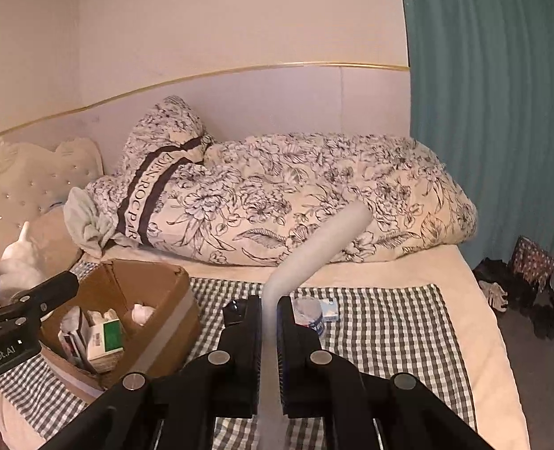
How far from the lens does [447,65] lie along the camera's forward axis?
38.79 inches

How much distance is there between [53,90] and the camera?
1.206 m

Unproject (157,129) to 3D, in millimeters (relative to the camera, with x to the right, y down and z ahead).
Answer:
(-478, -389, 984)

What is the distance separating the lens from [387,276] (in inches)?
25.19

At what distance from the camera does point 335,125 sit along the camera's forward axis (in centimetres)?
124.7

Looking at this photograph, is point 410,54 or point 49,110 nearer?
point 410,54

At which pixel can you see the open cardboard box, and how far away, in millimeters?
[175, 312], 431 millimeters

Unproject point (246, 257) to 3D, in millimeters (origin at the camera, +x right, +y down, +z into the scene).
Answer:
(-79, 84, 709)

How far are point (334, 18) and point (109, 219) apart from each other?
128.3 cm

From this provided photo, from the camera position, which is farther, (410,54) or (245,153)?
(410,54)

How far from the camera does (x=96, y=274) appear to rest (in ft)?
1.618

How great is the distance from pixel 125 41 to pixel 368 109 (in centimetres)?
151.4

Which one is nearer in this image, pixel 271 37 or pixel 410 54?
pixel 410 54

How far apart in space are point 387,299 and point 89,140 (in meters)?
2.005

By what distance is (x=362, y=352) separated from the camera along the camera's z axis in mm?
450

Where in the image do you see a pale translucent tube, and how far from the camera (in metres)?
(299, 263), 0.124 metres

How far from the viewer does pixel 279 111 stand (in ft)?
4.200

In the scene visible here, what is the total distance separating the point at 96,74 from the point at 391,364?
2.168 meters

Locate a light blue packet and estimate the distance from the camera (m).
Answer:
(330, 310), 0.534 m

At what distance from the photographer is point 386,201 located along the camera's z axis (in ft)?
2.346
